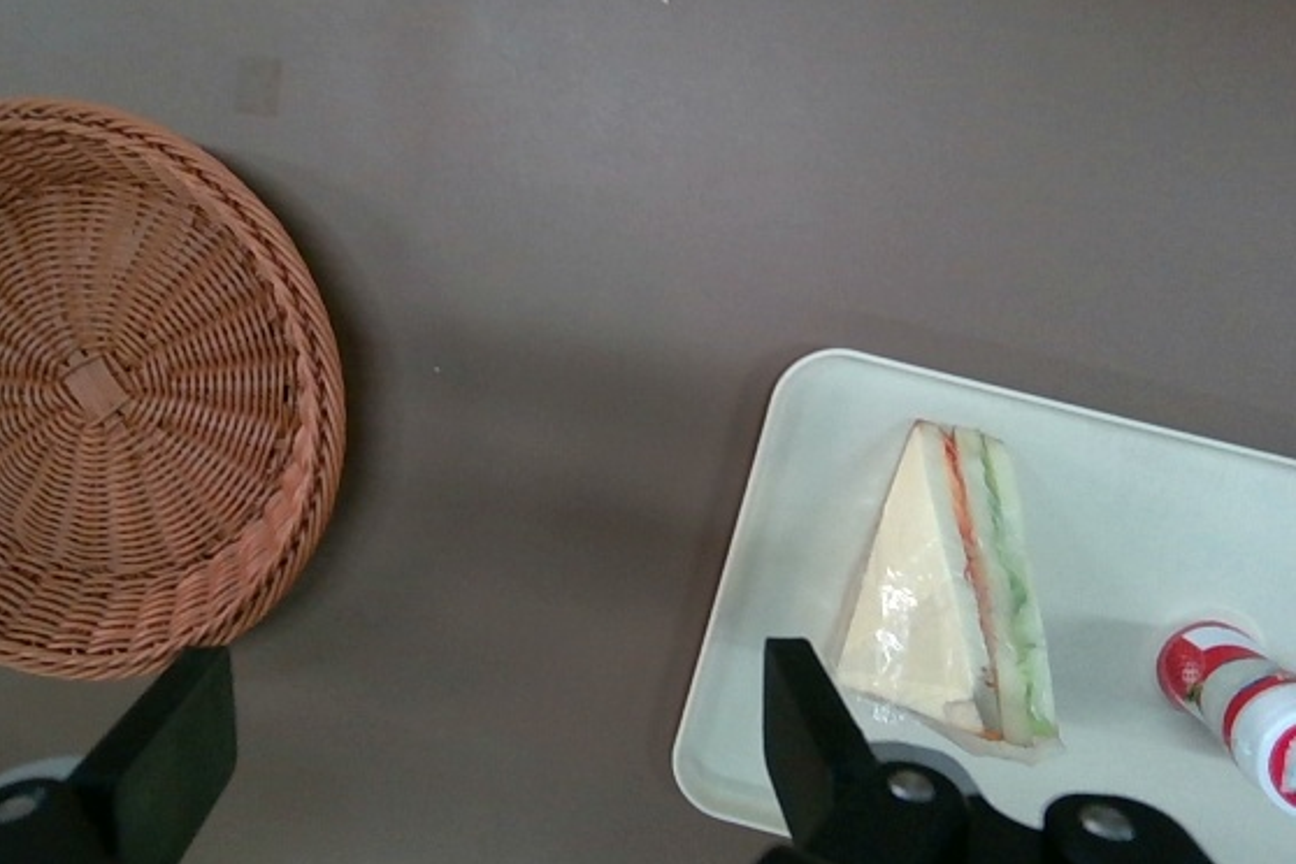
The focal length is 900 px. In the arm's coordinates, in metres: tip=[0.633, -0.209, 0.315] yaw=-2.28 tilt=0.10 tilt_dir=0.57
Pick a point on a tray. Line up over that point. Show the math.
Tray: pixel (1160, 530)
Going straight down, the gripper lands at: (589, 341)
Error right in the picture ≈ 0.291 m
Error up in the picture ≈ -0.095 m
Picture right, in the arm's axes = (cos(yaw), sin(yaw)) = (cos(-2.28), sin(-2.28)) = (-0.651, -0.759)
Picture up, in the arm's axes = (-sin(yaw), cos(yaw)) = (0.759, -0.651)
Move = error right × picture right + error up × picture up = 0.291 × (-0.651, -0.759) + (-0.095) × (0.759, -0.651) = (-0.262, -0.159) m
Target = tip + move = (0.633, -0.209) + (-0.262, -0.159) = (0.371, -0.368) m
Length of the move = √((-0.262)² + (-0.159)²) = 0.306 m
Lined up before the move (within 0.02 m)? 0.306 ≥ 0.02, so no
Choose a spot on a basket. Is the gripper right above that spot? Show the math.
Basket: pixel (75, 375)
Going straight down, the gripper lands at: (589, 341)
Error right in the picture ≈ -0.280 m
Error up in the picture ≈ -0.018 m
Picture right, in the arm's axes = (cos(yaw), sin(yaw)) = (cos(-2.28), sin(-2.28)) = (-0.651, -0.759)
Picture up, in the arm's axes = (-sin(yaw), cos(yaw)) = (0.759, -0.651)
Move = error right × picture right + error up × picture up = -0.280 × (-0.651, -0.759) + (-0.018) × (0.759, -0.651) = (0.169, 0.224) m
Target = tip + move = (0.633, -0.209) + (0.169, 0.224) = (0.802, 0.015) m
Length of the move = √(0.169² + 0.224²) = 0.281 m
Lined up (within 0.02 m)? 0.281 ≥ 0.02, so no
